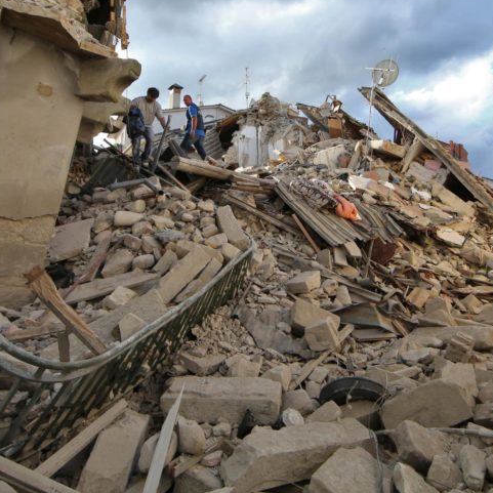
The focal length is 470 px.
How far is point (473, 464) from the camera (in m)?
2.801
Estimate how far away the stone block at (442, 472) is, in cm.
279.5
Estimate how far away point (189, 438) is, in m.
3.195
